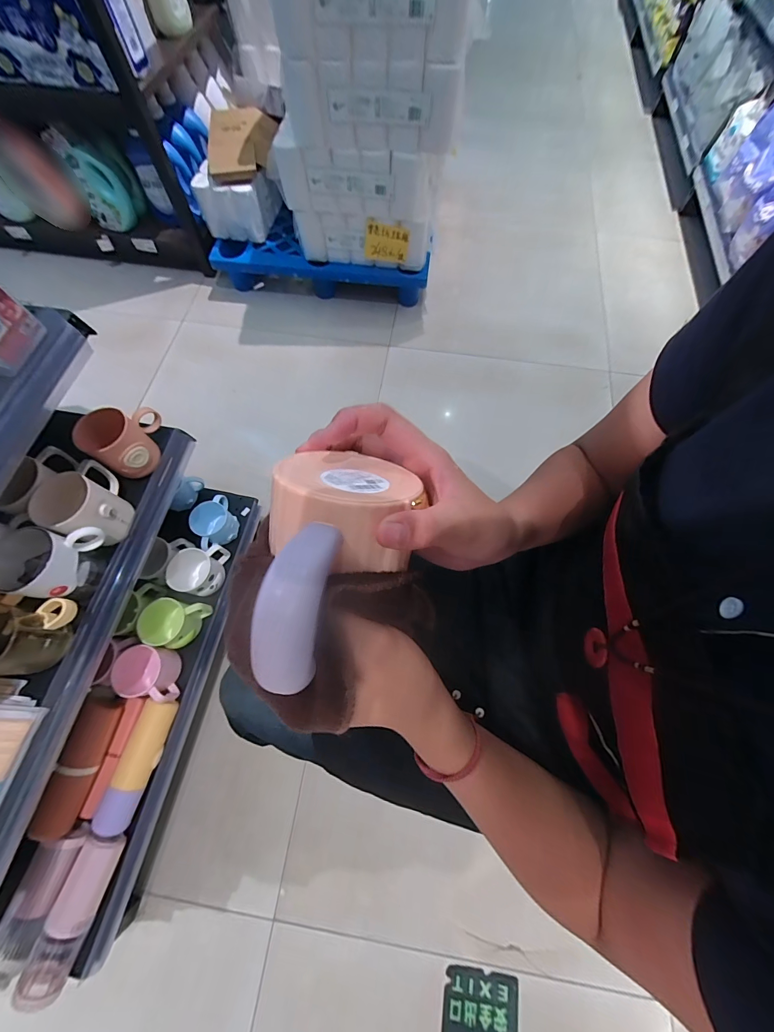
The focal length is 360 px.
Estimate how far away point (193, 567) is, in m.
0.760
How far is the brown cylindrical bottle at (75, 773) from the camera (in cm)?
64.2
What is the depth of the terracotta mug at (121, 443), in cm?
57.9
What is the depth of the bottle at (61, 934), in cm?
60.4
